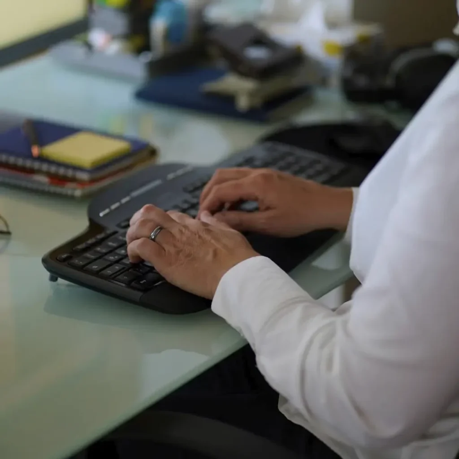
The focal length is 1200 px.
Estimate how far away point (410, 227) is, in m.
1.04
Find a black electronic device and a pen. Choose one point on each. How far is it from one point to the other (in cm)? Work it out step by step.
Black electronic device: pixel (183, 194), depth ~ 136.3 cm
Pen: pixel (32, 137), depth ~ 146.0 cm
Gap in the image plane ~ 20.0 cm
Depth gap = 146.0 - 136.3 = 9.7 cm
Distance = sqrt(gap in the image plane**2 + depth gap**2) = sqrt(20.0**2 + 9.7**2) = 22.2 cm
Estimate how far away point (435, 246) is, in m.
1.02
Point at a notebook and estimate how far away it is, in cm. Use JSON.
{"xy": [216, 104], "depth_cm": 169.7}
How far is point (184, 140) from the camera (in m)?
1.59
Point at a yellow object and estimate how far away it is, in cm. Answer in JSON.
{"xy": [85, 150], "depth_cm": 143.3}
